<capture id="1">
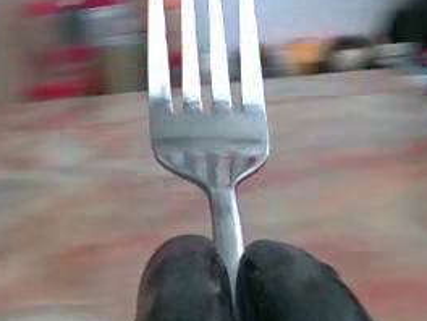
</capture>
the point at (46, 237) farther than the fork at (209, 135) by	33.9 cm
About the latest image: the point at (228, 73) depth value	14.1 cm
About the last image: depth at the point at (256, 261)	8.5 cm
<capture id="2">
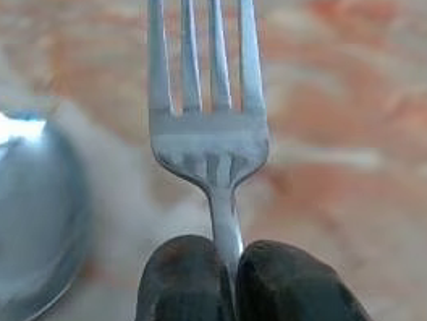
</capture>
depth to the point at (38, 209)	14.0 cm
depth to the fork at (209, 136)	13.7 cm
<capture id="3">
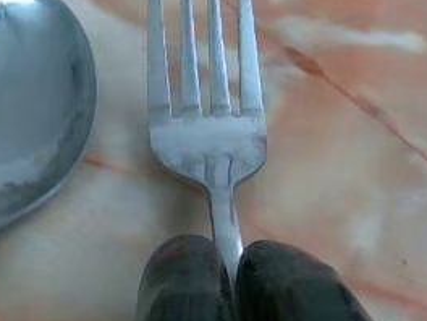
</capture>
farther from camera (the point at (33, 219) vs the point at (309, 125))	the point at (309, 125)
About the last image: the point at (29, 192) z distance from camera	12.7 cm
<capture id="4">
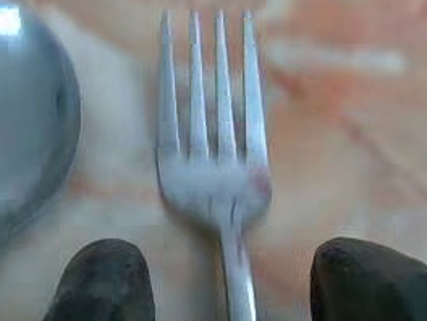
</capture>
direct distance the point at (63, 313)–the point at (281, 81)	10.1 cm
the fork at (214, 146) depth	14.0 cm
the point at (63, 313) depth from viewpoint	7.3 cm
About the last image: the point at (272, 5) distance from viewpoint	18.8 cm
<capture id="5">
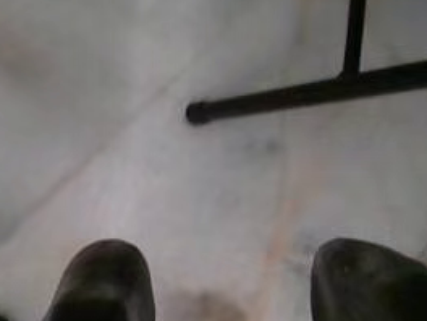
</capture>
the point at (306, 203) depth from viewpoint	70.3 cm
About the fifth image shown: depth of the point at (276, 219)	69.3 cm
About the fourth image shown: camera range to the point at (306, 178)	13.7 cm
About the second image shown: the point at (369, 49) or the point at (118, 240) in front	the point at (118, 240)
